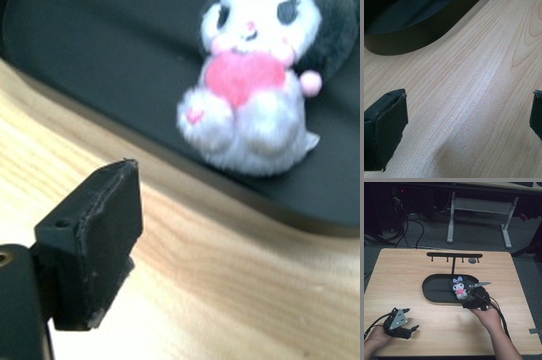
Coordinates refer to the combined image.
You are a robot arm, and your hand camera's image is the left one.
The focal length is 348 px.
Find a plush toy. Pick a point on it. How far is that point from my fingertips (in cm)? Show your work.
Where the fingertips would meet: at (261, 188), depth: about 11.2 cm
Plush toy: at (258, 80), depth: about 13.7 cm
Ahead = object depth - fingertip depth = 13.7 - 11.2 = 2.5 cm
Right of the fingertips: about 0.1 cm
Down from the fingertips: about -4.1 cm
Distance = sqrt(ahead^2 + right^2 + down^2) = sqrt(2.5^2 + 0.1^2 + (-4.1)^2) = 4.8 cm
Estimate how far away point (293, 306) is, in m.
0.15
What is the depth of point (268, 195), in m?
0.17
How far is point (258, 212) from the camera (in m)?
0.17
